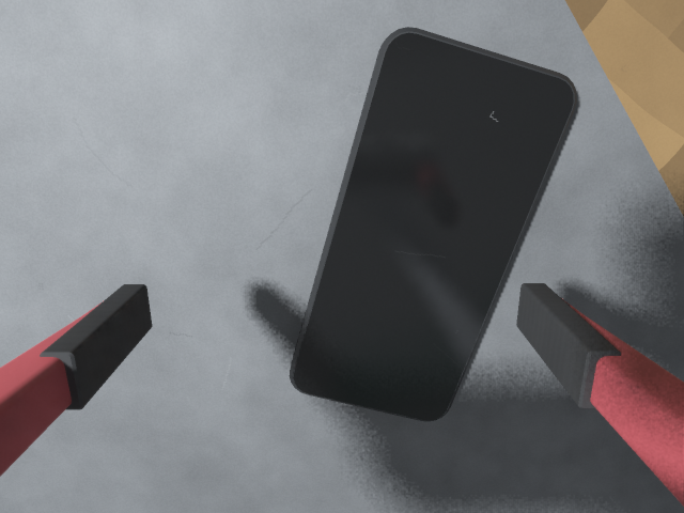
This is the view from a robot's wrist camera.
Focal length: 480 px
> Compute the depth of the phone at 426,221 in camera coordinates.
18.7cm
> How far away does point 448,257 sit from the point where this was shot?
19.1cm
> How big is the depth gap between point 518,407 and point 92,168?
3.8cm
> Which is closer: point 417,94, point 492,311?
point 417,94
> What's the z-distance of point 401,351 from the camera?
20.5cm
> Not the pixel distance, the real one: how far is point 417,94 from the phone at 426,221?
4.7cm
